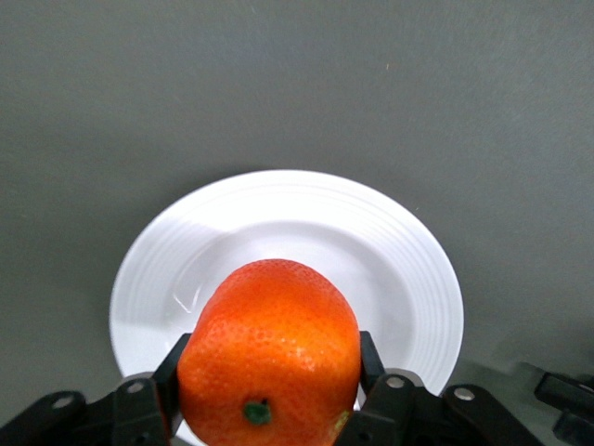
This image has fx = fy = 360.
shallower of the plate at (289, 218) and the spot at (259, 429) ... The spot at (259, 429).
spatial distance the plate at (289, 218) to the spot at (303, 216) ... 0.3 in.
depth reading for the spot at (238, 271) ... 5.9 in.
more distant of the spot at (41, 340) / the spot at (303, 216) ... The spot at (41, 340).
